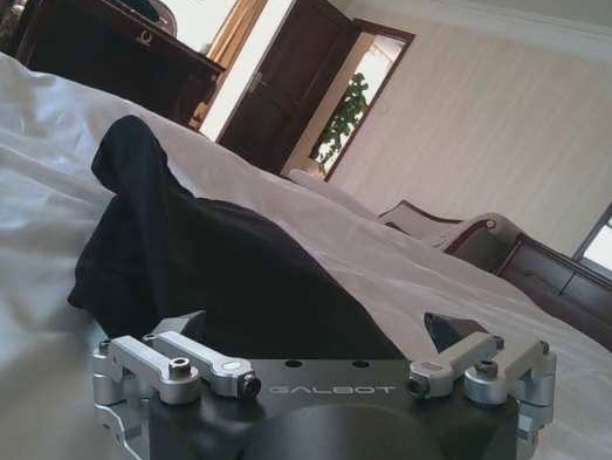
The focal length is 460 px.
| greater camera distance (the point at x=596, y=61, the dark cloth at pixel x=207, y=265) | The point at x=596, y=61. |
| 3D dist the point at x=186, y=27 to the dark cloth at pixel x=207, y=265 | 432 cm. |
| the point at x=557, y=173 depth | 337 cm. |
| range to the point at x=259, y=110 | 482 cm. |
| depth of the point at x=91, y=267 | 24 cm. |
